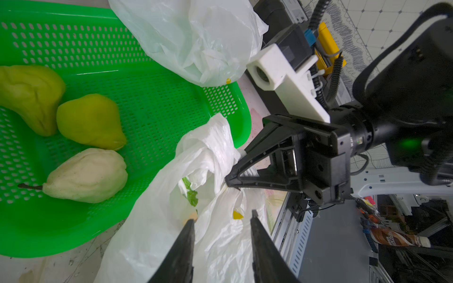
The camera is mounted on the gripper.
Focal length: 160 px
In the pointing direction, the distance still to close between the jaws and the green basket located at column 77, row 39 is 21 cm.
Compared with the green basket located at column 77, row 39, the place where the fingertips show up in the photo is lower.
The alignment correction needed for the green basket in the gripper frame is 22 cm to the left and 10 cm up.
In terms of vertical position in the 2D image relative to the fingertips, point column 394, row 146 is further up.
